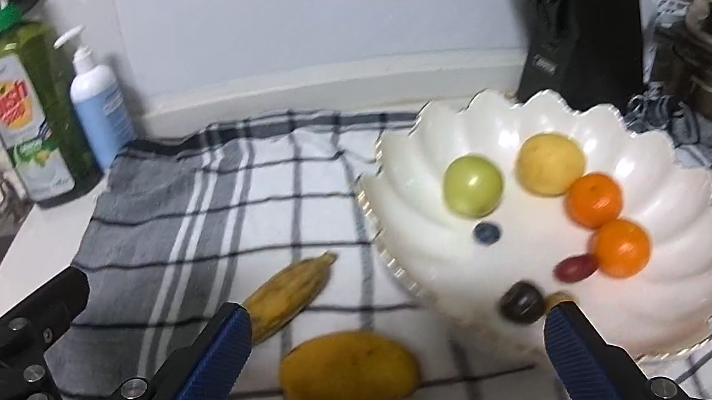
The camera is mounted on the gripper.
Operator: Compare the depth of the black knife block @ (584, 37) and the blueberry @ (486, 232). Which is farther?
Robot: The black knife block.
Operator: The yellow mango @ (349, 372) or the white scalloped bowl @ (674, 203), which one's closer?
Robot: The yellow mango.
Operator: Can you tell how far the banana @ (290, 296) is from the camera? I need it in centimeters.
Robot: Approximately 24.4cm.
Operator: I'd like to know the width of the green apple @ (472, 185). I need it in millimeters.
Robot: Approximately 47mm.
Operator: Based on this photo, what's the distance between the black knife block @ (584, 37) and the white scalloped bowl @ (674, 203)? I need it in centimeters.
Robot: Approximately 20.8cm.
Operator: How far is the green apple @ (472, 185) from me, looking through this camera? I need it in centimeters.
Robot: Approximately 29.4cm.
